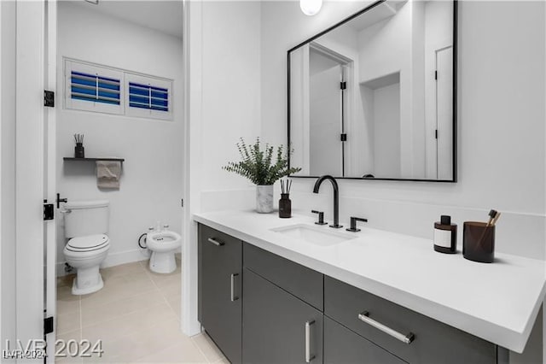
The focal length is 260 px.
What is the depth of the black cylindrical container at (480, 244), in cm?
82.9
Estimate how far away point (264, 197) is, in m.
1.745
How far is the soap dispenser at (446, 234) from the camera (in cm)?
91.9
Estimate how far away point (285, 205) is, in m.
1.593
